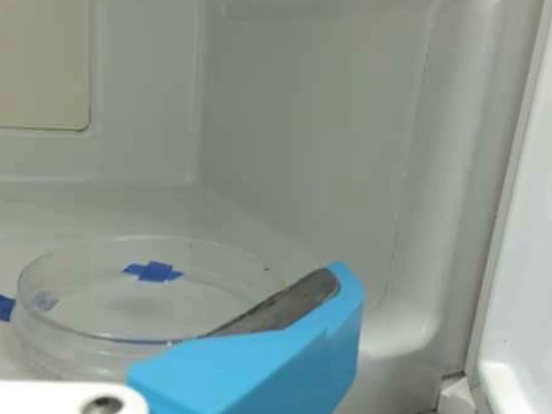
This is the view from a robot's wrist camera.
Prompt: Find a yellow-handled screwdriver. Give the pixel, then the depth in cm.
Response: Not visible

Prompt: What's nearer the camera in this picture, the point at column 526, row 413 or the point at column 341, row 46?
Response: point at column 526, row 413

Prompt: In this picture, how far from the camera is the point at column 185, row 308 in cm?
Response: 21.7

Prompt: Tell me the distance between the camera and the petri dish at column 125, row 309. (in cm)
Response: 21.1

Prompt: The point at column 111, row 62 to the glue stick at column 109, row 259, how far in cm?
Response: No glue stick in view

